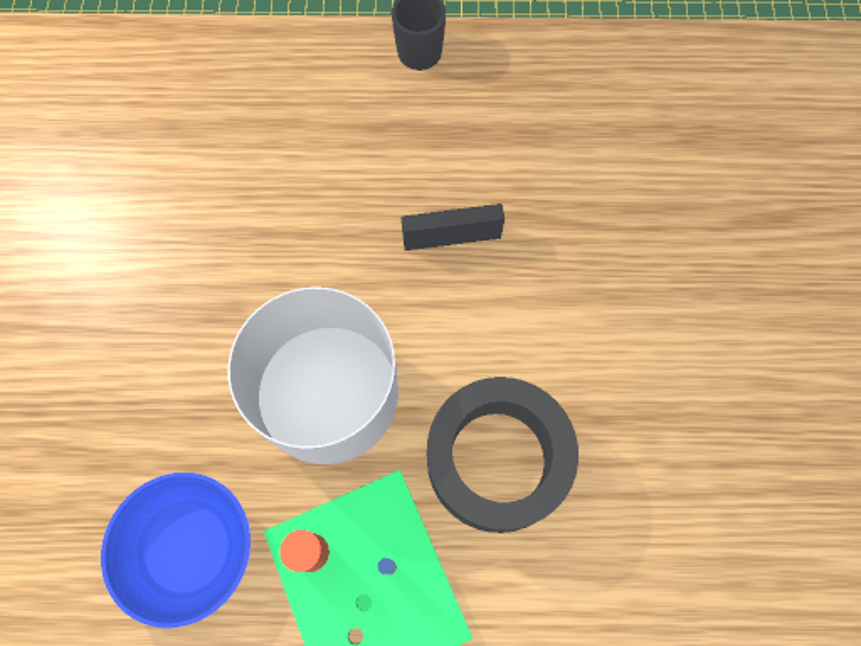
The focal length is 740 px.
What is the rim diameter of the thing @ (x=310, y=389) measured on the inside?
4.6 inches
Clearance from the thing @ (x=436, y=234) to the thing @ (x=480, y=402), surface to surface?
5.4 inches
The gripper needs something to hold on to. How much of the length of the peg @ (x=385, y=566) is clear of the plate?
1.7 inches
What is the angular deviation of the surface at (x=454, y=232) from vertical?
1 deg
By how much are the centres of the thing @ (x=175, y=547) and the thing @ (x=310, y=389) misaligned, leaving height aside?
6.4 inches
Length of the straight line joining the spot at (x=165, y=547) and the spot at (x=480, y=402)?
10.6 inches
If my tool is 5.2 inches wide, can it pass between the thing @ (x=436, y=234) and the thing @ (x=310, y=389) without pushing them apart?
No
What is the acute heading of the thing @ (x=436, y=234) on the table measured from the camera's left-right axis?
8 deg
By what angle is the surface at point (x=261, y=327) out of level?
90 deg
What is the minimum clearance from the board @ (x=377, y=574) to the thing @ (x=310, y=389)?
1.0 inches
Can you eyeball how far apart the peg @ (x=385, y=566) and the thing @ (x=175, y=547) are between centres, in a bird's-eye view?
6.2 inches
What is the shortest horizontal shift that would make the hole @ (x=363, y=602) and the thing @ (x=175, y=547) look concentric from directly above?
5.7 inches
